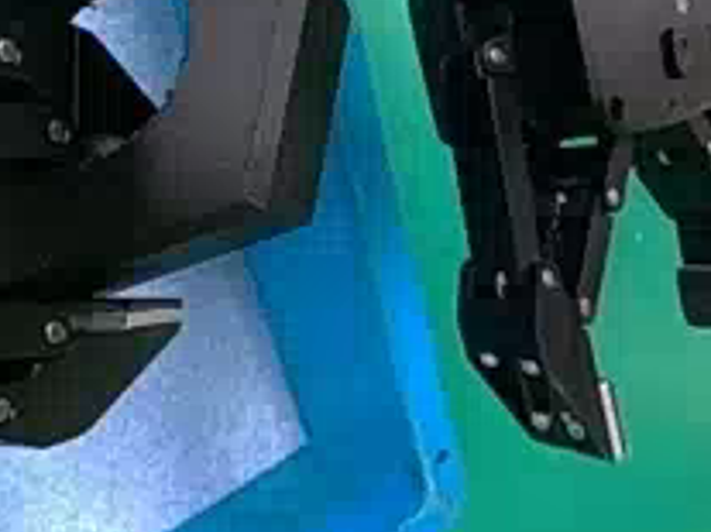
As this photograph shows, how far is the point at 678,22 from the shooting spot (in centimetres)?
17.2

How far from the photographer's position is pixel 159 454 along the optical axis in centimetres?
33.6

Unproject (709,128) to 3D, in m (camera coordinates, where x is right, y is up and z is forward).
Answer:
(0.103, 0.040, 0.202)

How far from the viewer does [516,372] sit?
0.175 meters

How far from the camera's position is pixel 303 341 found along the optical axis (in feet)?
1.117

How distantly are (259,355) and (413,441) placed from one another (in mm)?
92

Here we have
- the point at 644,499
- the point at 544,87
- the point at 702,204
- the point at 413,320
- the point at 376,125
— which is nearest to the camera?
the point at 544,87

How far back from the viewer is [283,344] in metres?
0.356

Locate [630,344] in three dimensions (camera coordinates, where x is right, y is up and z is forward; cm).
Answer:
(21.3, -6.2, 55.5)

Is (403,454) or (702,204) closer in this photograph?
(702,204)

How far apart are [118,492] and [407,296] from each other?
146 mm

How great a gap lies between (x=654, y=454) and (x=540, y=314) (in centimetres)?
49.2

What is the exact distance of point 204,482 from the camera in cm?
34.9

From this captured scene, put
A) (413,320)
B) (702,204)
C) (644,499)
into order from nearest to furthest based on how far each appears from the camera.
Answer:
(702,204) → (413,320) → (644,499)

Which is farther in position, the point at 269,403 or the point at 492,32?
the point at 269,403

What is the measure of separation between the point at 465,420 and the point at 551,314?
30.4 cm

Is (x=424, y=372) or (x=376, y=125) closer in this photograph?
(x=376, y=125)

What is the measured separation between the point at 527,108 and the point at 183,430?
0.232 metres

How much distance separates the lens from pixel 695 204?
22.1 cm

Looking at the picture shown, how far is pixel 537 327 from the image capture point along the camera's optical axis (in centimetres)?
16.6

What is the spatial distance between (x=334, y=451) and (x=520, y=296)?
21.1cm

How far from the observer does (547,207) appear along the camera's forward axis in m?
0.181

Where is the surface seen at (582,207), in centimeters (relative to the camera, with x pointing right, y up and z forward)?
(5.6, 1.4, 17.8)
